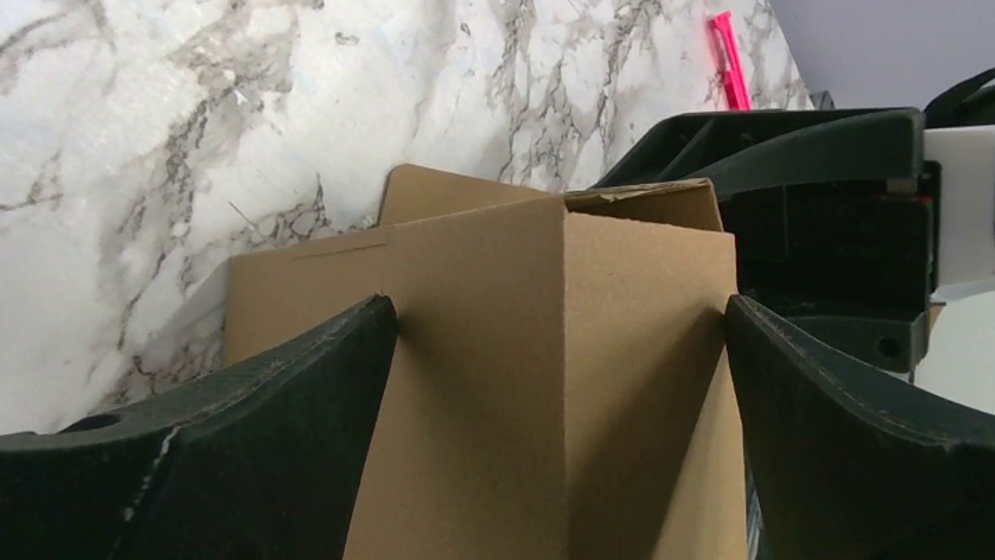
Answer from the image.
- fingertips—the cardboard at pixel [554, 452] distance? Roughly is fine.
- The gap is 0.04 m.
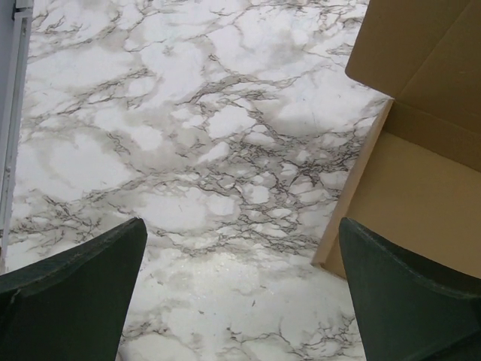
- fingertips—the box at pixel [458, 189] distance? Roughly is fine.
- The gap is 0.32 m.
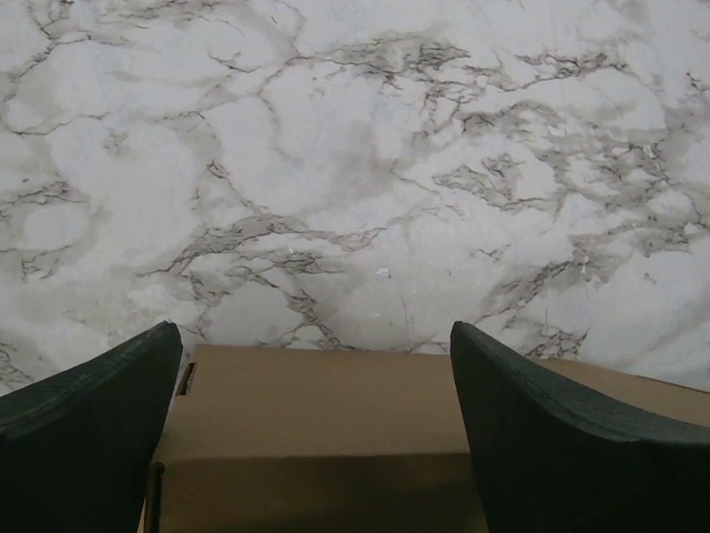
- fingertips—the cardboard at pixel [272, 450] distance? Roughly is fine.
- The gap is 0.04 m.
